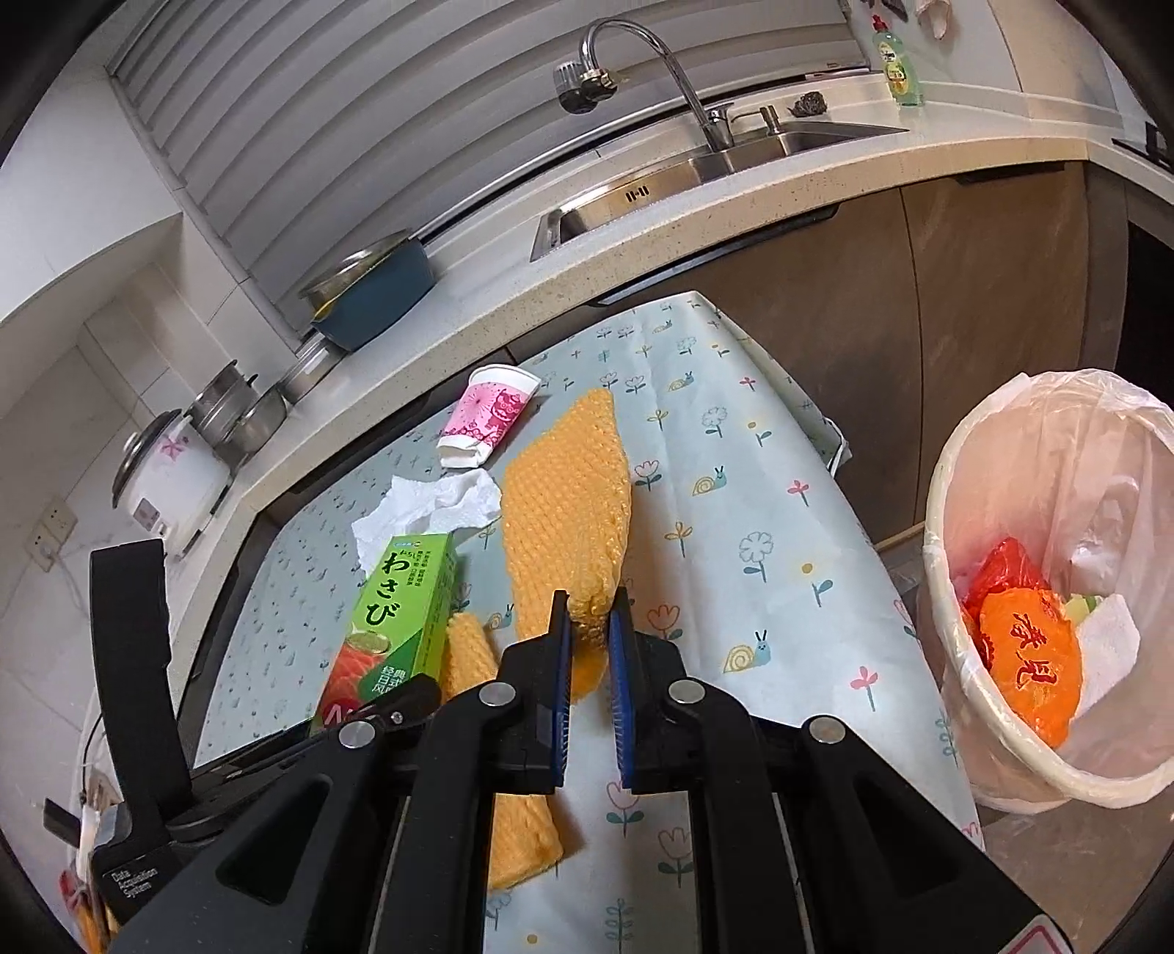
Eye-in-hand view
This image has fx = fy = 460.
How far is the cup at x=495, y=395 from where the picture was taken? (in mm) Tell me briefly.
The cup at x=495, y=395 is at a depth of 360 mm.
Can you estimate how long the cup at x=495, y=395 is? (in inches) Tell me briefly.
The length of the cup at x=495, y=395 is about 4.0 in.
